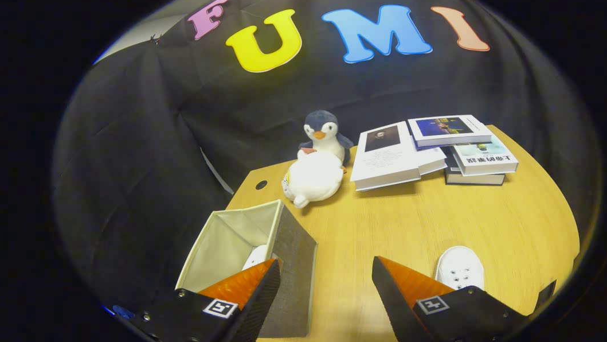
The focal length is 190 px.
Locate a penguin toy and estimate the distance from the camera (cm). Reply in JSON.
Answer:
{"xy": [323, 135], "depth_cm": 54.8}

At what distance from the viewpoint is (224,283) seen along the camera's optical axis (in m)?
0.093

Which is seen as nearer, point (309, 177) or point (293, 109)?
point (309, 177)

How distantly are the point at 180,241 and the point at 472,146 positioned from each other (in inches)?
50.93

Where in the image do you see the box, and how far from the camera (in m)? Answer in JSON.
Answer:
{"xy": [290, 261], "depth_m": 0.265}

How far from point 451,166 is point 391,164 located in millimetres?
166

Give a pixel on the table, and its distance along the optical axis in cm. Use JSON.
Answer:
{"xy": [469, 228], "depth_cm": 24.5}

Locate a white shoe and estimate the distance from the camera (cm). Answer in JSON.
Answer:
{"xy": [255, 257], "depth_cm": 39.9}

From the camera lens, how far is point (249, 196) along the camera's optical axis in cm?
74.3

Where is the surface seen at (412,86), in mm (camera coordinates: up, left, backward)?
(397, -411, -584)

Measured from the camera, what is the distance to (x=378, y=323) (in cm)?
18.7

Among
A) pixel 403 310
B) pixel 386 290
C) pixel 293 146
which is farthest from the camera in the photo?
pixel 293 146

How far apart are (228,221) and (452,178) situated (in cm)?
53.6

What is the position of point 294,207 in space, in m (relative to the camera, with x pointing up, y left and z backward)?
(-0.122, 0.026, -0.543)

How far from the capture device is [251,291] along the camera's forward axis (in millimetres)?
87

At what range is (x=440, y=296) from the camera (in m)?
0.054

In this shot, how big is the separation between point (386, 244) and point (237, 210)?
30.7 centimetres

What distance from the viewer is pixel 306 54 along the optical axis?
0.616 metres

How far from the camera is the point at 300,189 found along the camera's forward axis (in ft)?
1.621

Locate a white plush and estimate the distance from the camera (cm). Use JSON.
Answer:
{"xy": [312, 178], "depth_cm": 48.6}

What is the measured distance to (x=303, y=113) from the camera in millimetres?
789

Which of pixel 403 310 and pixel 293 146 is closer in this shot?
pixel 403 310
